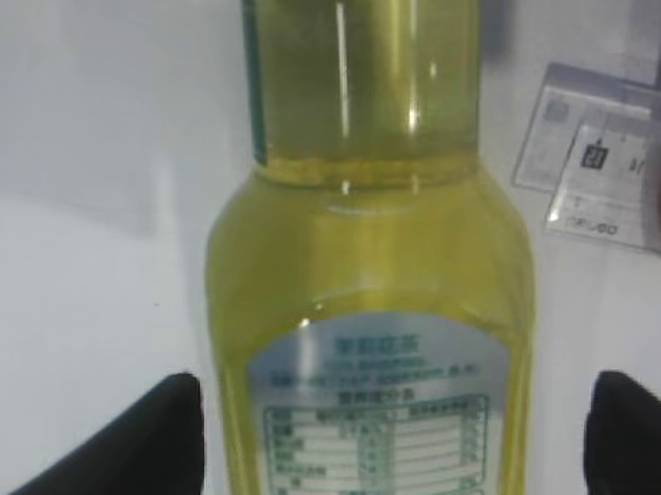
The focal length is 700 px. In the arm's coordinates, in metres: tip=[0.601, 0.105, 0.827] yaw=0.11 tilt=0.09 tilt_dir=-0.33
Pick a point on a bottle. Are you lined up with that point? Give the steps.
Bottle: pixel (369, 273)
Going straight down, the gripper lands at: (396, 421)
Offset right in the image ≈ -0.004 m
Offset up in the image ≈ 0.029 m
Image right, in the arm's axes = (cos(yaw), sin(yaw)) = (cos(0.11), sin(0.11)) = (0.994, 0.110)
Image up, in the arm's axes = (-sin(yaw), cos(yaw)) = (-0.110, 0.994)
Move = offset right × image right + offset up × image up = -0.004 × (0.994, 0.110) + 0.029 × (-0.110, 0.994) = (-0.007, 0.028) m
Target = tip + move = (0.601, 0.105) + (-0.007, 0.028) = (0.594, 0.133) m
Distance to move = √((-0.007)² + 0.028²) = 0.029 m
Lined up (within 0.02 m)? 0.029 ≥ 0.02, so no
